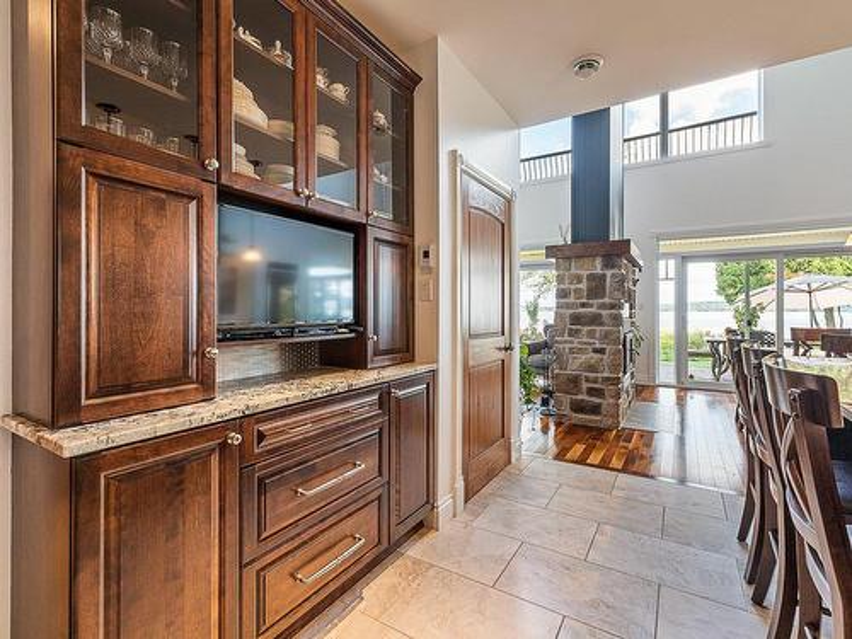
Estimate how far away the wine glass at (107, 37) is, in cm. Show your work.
Endpoints: (104, 6), (105, 62)
Physical size ~ 16.0 cm
Apparent size = sqrt((105 - 104)**2 + (62 - 6)**2) = 56 px
Focal length ~ 410 px
Depth = focal length * physical size / apparent size = 410 * 16.0 / 56 = 117.1 cm
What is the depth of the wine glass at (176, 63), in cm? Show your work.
Endpoints: (172, 40), (177, 92)
Physical size ~ 16.8 cm
Apparent size = sqrt((177 - 172)**2 + (92 - 40)**2) = 52 px
Depth = focal length * physical size / apparent size = 410 * 16.8 / 52 = 132.5 cm
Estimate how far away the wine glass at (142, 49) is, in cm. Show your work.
Endpoints: (143, 27), (145, 78)
Physical size ~ 16.1 cm
Apparent size = sqrt((145 - 143)**2 + (78 - 27)**2) = 51 px
Depth = focal length * physical size / apparent size = 410 * 16.1 / 51 = 129.4 cm
